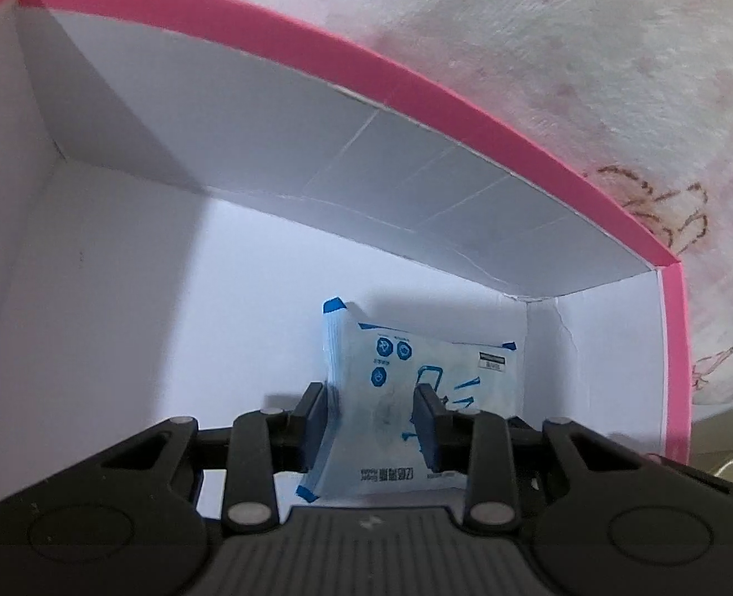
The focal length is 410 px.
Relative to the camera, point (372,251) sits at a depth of 20.9 centimetres.
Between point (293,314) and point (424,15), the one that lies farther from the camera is point (293,314).
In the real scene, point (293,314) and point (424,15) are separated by 13.7 centimetres, point to point.
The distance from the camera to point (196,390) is 16.3 centimetres.
